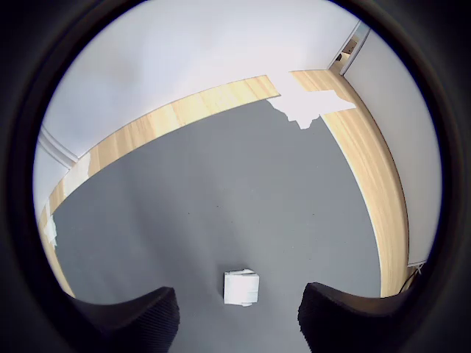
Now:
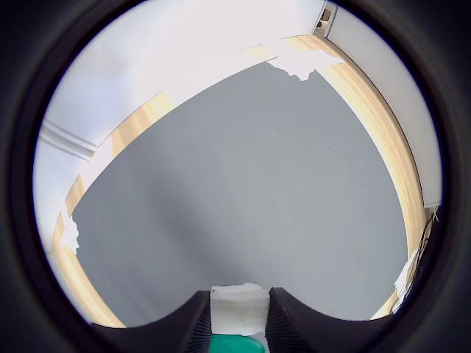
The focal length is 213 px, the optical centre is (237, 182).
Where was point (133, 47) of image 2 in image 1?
[123, 58]
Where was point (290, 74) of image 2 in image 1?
[290, 119]
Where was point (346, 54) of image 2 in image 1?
[360, 97]
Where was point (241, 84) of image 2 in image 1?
[230, 124]
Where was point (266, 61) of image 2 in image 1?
[266, 99]
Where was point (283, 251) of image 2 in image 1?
[243, 309]
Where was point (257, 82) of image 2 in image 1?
[250, 125]
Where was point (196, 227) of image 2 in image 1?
[159, 271]
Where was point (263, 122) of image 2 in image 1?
[246, 175]
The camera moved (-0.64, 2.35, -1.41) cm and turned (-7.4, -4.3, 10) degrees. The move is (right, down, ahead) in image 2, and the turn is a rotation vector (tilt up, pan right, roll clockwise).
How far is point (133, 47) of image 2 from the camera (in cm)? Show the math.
In image 1: (123, 58)
Lens distortion: too large to triangulate
Estimated depth ~ 9.5 cm
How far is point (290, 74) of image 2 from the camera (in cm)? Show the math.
In image 1: (290, 119)
Lens distortion: too large to triangulate
Estimated depth ~ 18.1 cm
